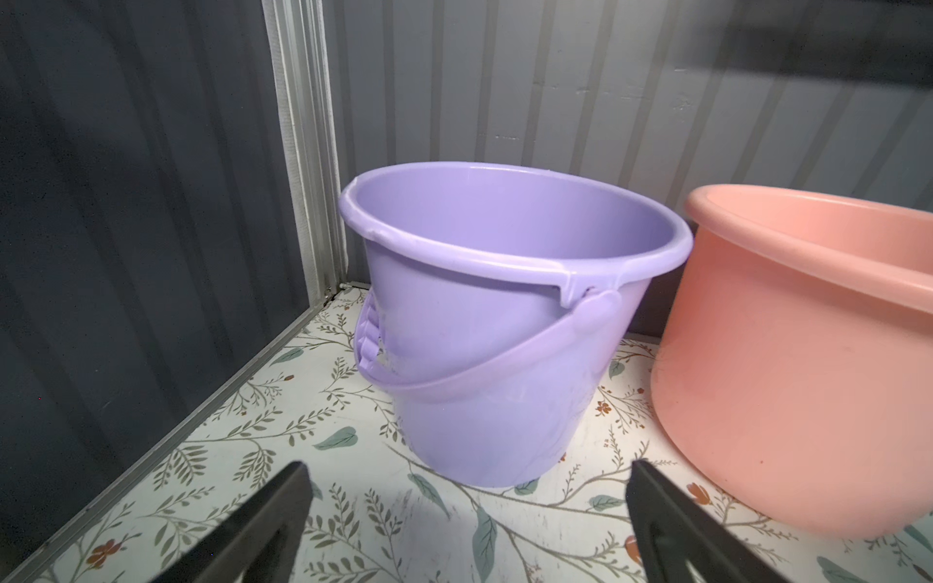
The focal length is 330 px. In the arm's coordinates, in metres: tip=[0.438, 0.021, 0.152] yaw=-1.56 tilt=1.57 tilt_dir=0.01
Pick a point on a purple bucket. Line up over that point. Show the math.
Purple bucket: pixel (495, 323)
Where the gripper would land: below the image
Error right in the image ≈ 0.012 m
Error up in the image ≈ 0.060 m
Image right, in the arm's axes = (cos(yaw), sin(yaw)) = (cos(-1.56), sin(-1.56)) = (0.011, -1.000)
Image up, in the arm's axes = (-sin(yaw), cos(yaw)) = (1.000, 0.011)
Move = error right × image right + error up × image up = 0.012 × (0.011, -1.000) + 0.060 × (1.000, 0.011) = (0.060, -0.011) m
Target = tip + move = (0.438, 0.021) + (0.060, -0.011) = (0.498, 0.010) m
Length of the move = √(0.060² + (-0.011)²) = 0.061 m
Lined up before the move (within 0.02 m)? 0.061 ≥ 0.02, so no
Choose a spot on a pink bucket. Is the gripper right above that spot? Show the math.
Pink bucket: pixel (796, 362)
Where the gripper would land: below the image
Error right in the image ≈ 0.180 m
Error up in the image ≈ 0.079 m
Image right, in the arm's axes = (cos(yaw), sin(yaw)) = (cos(-1.56), sin(-1.56)) = (0.011, -1.000)
Image up, in the arm's axes = (-sin(yaw), cos(yaw)) = (1.000, 0.011)
Move = error right × image right + error up × image up = 0.180 × (0.011, -1.000) + 0.079 × (1.000, 0.011) = (0.081, -0.179) m
Target = tip + move = (0.438, 0.021) + (0.081, -0.179) = (0.519, -0.158) m
Length of the move = √(0.081² + (-0.179)²) = 0.196 m
Lined up (within 0.02 m)? 0.196 ≥ 0.02, so no
